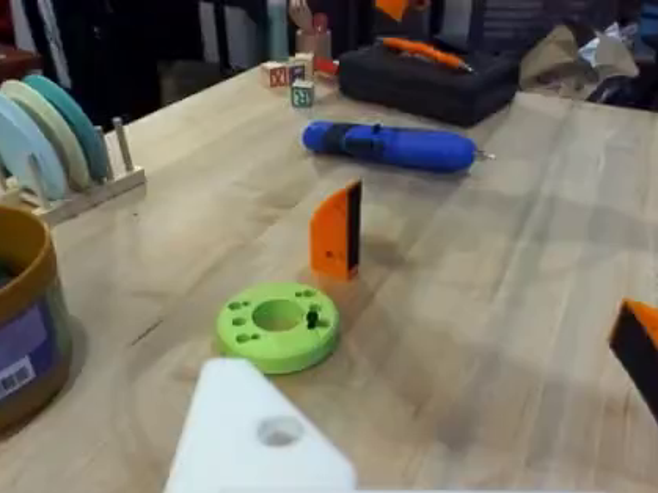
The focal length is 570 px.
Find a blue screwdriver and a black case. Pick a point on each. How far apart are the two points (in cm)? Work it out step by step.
Blue screwdriver: at (429, 149), depth ≈ 64.8 cm
Black case: at (391, 79), depth ≈ 82.9 cm
Difference in the image plane ≈ 14.9 cm
Depth difference = 82.9 - 64.8 = 18.1 cm
Total distance = sqrt(difference in the image plane^2 + depth difference^2) = sqrt(14.9^2 + 18.1^2) = 23.4 cm
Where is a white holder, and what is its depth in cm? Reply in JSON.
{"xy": [10, 193], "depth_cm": 58.7}
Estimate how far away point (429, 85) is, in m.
0.793
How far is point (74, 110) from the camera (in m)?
0.548
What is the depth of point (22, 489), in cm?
32.3
